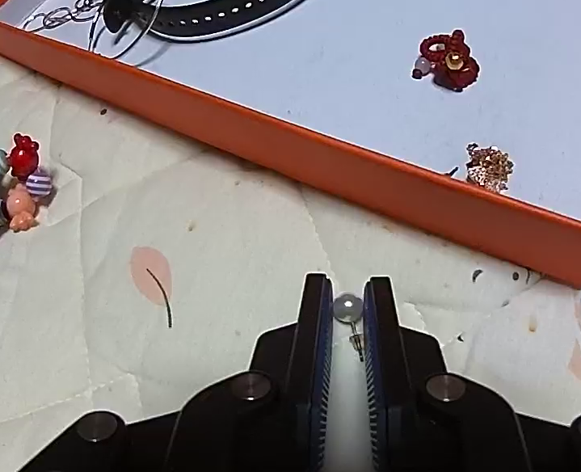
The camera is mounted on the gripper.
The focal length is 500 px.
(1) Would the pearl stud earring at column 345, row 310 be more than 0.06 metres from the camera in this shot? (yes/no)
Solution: Yes
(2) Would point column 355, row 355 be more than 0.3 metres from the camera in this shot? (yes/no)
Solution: No
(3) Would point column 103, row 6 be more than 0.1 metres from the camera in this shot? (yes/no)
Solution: Yes
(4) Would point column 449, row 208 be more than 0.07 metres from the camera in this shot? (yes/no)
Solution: Yes
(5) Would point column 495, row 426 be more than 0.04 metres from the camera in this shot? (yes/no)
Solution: Yes
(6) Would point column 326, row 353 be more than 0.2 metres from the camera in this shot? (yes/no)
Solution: No
